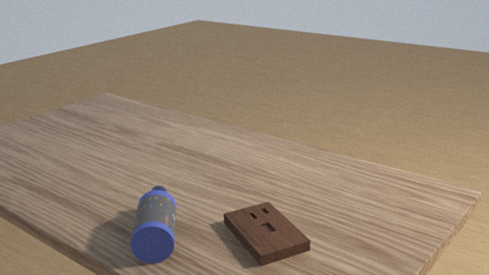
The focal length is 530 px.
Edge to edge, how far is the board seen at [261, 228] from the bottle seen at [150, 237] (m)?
roughly 0.082 meters
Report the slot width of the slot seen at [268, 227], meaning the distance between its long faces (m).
roughly 0.016 meters
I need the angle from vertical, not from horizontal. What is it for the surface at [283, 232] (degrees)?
roughly 90°
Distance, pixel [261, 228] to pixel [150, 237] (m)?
roughly 0.184 meters
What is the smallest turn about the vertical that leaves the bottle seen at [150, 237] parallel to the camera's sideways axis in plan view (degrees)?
roughly 85°
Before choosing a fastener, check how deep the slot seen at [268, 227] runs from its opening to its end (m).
roughly 0.005 meters
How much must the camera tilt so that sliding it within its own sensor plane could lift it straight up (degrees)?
roughly 22°
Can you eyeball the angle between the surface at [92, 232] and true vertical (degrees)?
roughly 90°
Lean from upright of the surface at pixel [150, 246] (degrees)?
roughly 0°
